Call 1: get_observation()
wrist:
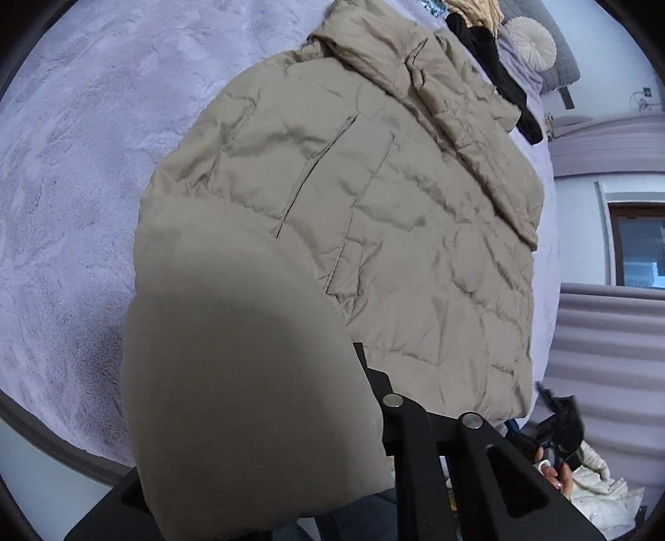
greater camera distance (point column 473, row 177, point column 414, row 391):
point column 473, row 177
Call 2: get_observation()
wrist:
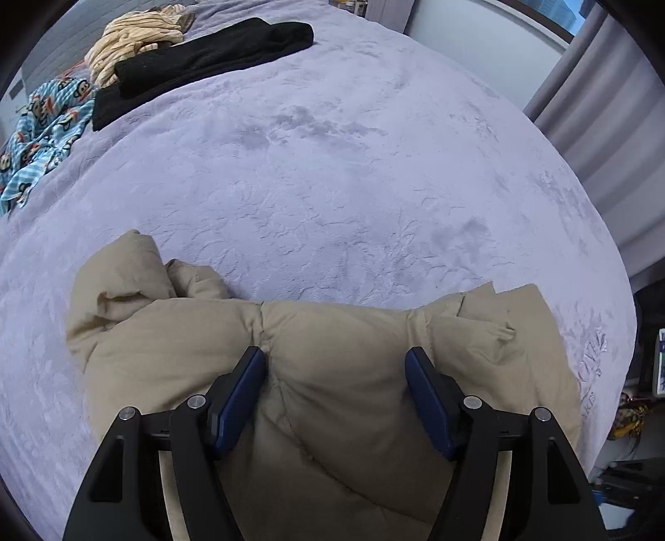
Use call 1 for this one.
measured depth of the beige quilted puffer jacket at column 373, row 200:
15.7 cm
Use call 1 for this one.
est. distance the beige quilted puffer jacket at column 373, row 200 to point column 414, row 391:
13.1 cm
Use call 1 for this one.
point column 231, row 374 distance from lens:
6.3 cm
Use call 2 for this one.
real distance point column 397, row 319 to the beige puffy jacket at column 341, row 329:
3.3 cm
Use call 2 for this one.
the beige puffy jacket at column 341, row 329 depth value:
12.8 cm
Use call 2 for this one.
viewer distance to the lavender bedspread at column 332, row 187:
23.7 cm
